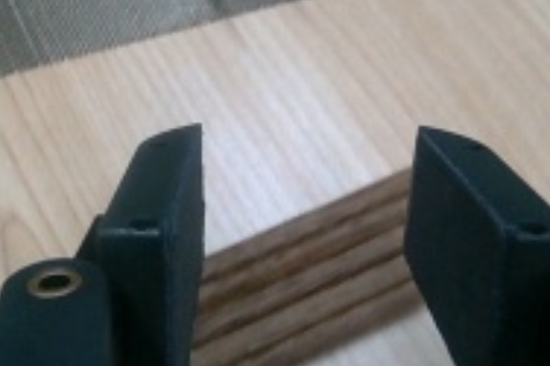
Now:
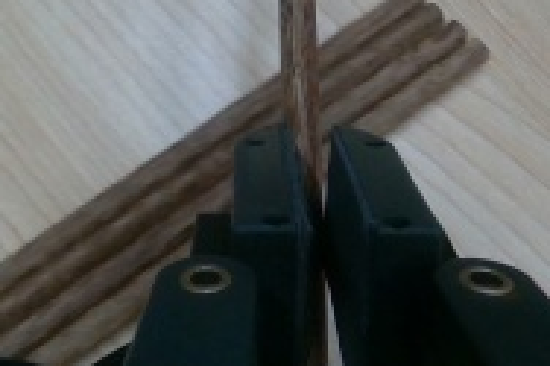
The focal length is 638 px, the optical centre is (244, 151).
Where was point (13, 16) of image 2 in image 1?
[118, 109]
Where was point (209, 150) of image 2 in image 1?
[262, 256]
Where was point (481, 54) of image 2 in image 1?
hidden
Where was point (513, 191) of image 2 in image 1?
hidden
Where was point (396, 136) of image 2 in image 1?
hidden
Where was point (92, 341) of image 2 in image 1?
out of view
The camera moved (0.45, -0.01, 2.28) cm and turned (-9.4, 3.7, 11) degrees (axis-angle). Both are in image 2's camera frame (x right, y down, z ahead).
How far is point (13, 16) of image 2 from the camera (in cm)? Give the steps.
Same point in image 1: (118, 109)
Lens distortion: small
With the camera's turn undone = (118, 109) rotated by (9.4, -3.7, -11) degrees = (55, 31)
Disparity in x = 55 − 13 = 42 px
Pixels from centre = 55 − 244 = -189 px
Depth = (focal length × move right − pixels from centre × move ahead) ÷ disparity = (638 × 0.45 − (-189) × 2.28) ÷ 42 = (287.1 − (-430.92)) ÷ 42 = 718.02 ÷ 42 = 17.1 cm
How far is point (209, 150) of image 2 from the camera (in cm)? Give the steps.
Same point in image 1: (262, 256)
Lens distortion: small
With the camera's turn undone = (262, 256) rotated by (9.4, -3.7, -11) degrees = (230, 150)
Disparity in x = 230 − 209 = 21 px
Pixels from centre = 230 − 244 = -14 px
Depth = (focal length × move right − pixels from centre × move ahead) ÷ disparity = (638 × 0.45 − (-14) × 2.28) ÷ 21 = (287.1 − (-31.92)) ÷ 21 = 319.02 ÷ 21 = 15.2 cm
